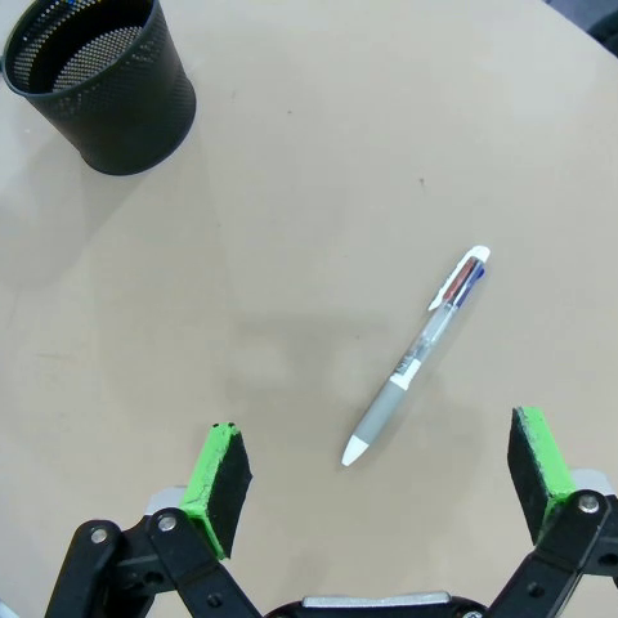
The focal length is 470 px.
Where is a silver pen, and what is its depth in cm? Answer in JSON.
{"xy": [421, 354], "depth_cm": 24.4}
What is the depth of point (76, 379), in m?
0.22
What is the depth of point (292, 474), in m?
0.24
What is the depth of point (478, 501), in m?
0.25
